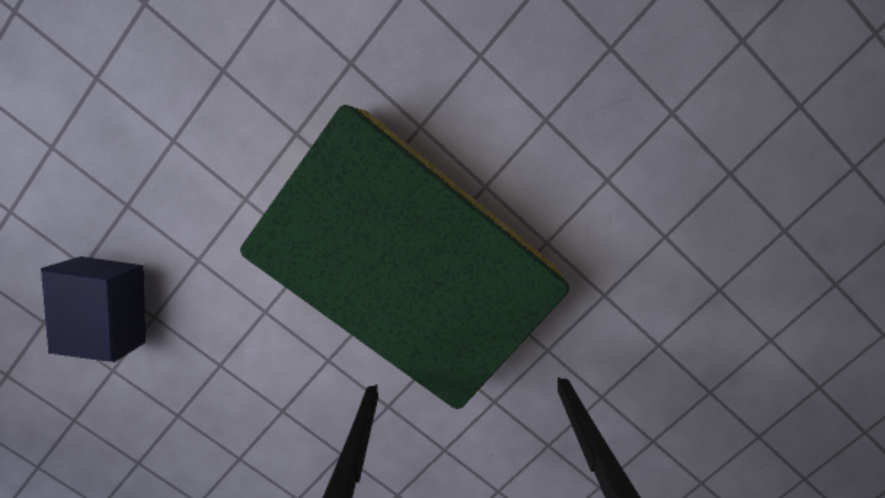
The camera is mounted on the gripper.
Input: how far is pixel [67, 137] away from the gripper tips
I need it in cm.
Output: About 19.1 centimetres.
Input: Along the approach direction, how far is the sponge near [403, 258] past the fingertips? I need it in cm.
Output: 2.0 centimetres ahead.
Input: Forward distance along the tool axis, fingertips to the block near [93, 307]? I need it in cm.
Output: The block near [93, 307] is 3.4 centimetres ahead.
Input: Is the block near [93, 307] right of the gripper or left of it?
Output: Looks like left.
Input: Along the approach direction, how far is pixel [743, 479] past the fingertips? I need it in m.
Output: Approx. 0.033 metres.
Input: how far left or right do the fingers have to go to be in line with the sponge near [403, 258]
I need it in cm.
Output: Probably 2.3 centimetres to the left.
